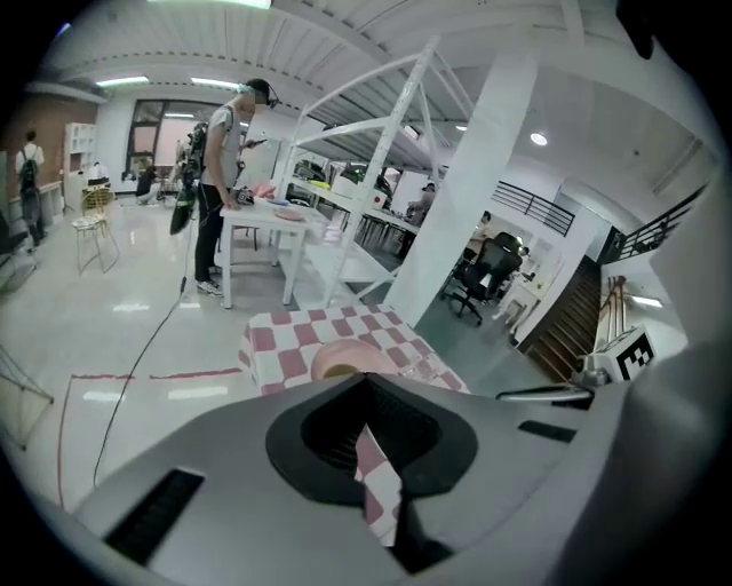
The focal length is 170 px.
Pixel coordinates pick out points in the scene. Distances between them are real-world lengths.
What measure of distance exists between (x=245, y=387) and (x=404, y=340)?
928 millimetres

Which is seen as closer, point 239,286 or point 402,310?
point 402,310

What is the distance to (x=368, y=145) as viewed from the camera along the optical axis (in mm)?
1022

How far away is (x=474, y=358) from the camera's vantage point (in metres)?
1.471

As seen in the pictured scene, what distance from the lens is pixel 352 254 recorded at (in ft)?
4.620

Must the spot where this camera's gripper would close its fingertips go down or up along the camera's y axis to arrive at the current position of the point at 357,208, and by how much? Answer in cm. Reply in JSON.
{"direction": "up", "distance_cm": 42.5}

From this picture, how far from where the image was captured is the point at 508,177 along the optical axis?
421.5cm

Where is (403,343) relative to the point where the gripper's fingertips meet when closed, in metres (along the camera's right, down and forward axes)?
(0.148, 0.156, 0.538)

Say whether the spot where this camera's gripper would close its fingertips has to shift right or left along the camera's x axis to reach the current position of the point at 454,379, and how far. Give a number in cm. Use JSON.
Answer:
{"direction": "right", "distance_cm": 33.7}

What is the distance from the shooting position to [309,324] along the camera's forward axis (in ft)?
1.817

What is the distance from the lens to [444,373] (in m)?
0.577

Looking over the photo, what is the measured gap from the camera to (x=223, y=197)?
0.840 meters

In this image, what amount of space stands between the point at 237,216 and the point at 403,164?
125.8 cm

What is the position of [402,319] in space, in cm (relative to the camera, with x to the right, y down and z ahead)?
(18.1, 13.7, 78.6)

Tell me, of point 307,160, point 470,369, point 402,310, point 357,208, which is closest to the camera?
point 357,208

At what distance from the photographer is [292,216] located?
1127mm

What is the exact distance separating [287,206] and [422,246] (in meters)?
1.349

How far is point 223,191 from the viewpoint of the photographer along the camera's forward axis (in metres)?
0.825

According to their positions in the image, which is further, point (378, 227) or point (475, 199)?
point (378, 227)

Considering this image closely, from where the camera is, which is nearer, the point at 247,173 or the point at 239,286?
the point at 239,286

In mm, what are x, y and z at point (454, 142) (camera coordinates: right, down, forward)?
(3652, -5923, 5144)

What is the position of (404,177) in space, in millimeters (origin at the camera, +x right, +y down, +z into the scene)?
(1743, -4779, 6458)

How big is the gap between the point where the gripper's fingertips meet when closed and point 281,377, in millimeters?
369

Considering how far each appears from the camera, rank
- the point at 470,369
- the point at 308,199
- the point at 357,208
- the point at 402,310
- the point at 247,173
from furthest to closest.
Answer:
the point at 308,199
the point at 247,173
the point at 470,369
the point at 402,310
the point at 357,208

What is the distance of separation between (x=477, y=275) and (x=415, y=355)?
175.0 centimetres

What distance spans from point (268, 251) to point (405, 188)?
6468mm

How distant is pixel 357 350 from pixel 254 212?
112.8 centimetres
